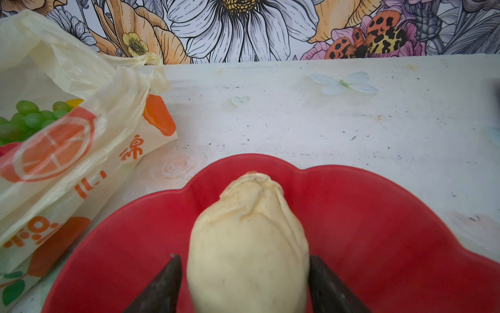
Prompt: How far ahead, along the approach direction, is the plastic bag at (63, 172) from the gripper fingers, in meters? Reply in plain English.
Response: Looking down the gripper's axis, the fingertips are behind the plastic bag at (63, 172) by 0.038 meters.

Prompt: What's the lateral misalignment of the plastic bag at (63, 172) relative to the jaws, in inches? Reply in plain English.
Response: The side offset from the fingertips to the plastic bag at (63, 172) works out to 4.5 inches left.

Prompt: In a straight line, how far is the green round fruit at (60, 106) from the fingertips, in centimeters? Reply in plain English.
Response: Right now, the green round fruit at (60, 106) is 31.7 centimeters from the gripper tips.

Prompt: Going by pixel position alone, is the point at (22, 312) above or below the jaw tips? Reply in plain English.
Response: The point at (22, 312) appears below the jaw tips in the shot.

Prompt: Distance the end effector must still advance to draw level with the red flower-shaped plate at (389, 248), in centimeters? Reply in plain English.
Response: The red flower-shaped plate at (389, 248) lies ahead of the gripper tips, along the gripper axis, by 1.4 centimeters.

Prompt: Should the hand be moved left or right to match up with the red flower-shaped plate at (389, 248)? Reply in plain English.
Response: To bring the tool in line with the red flower-shaped plate at (389, 248), nudge it right.

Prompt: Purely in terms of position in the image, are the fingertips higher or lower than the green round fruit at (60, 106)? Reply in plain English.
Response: In the image, the fingertips appear lower than the green round fruit at (60, 106).

